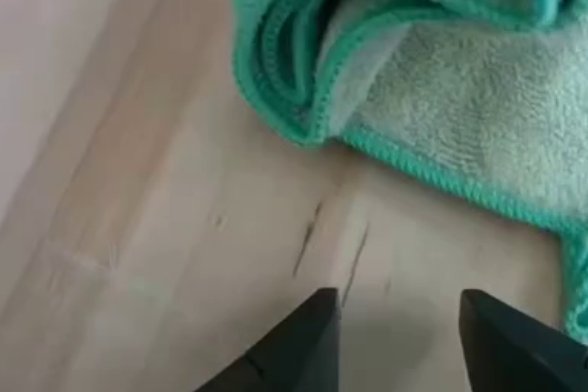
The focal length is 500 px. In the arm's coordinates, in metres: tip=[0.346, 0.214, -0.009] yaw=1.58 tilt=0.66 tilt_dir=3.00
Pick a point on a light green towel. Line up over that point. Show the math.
Light green towel: at (461, 59)
Going straight down, the gripper lands at: (409, 315)
Gap right in the picture ~ 0.013 m
Gap up in the picture ~ 0.065 m
Picture right, in the arm's axes = (cos(yaw), sin(yaw)) = (cos(1.58), sin(1.58)) = (-0.009, 1.000)
Picture up, in the arm's axes = (-sin(yaw), cos(yaw)) = (-1.000, -0.009)
Move = gap right * picture right + gap up * picture up = 0.013 * (-0.009, 1.000) + 0.065 * (-1.000, -0.009) = (-0.065, 0.012) m
Target = tip + move = (0.346, 0.214) + (-0.065, 0.012) = (0.281, 0.226) m
Length of the move = sqrt((-0.065)**2 + 0.012**2) = 0.066 m
Lined up to begin with (within 0.02 m)? 0.066 >= 0.02, so no
